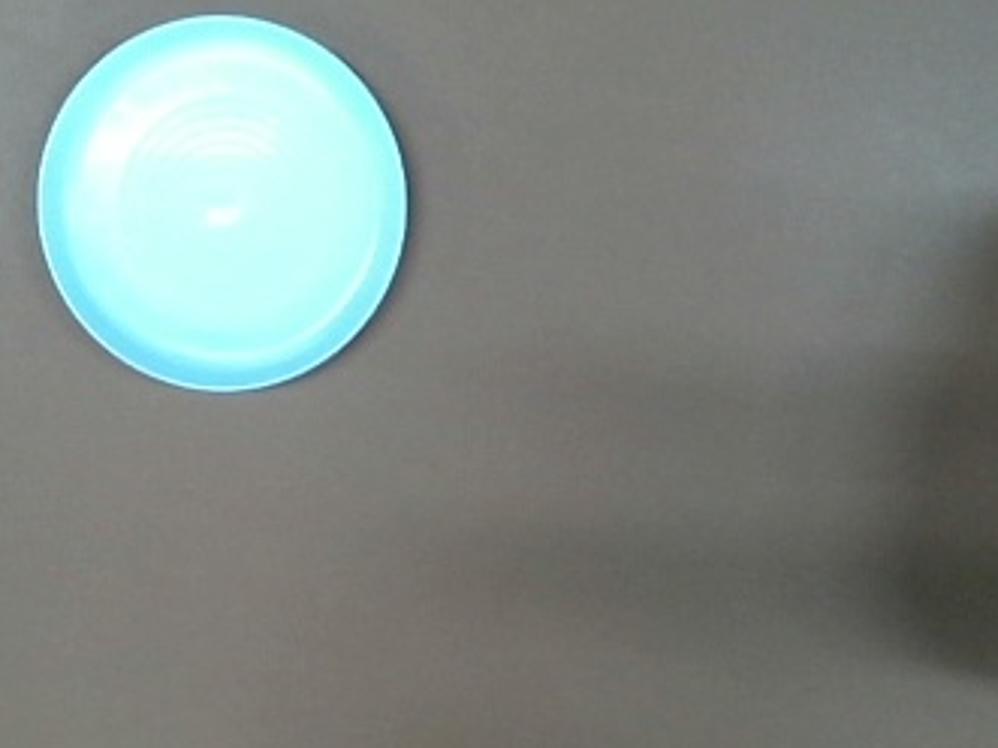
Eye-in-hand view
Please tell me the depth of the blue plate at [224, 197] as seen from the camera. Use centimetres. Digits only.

59.3

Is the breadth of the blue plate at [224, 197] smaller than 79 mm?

No.

